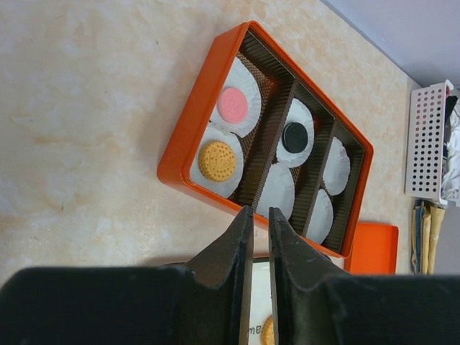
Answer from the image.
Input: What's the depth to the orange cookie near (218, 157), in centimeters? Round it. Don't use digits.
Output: Thirty-seven centimetres.
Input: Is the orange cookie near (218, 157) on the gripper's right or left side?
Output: Left.
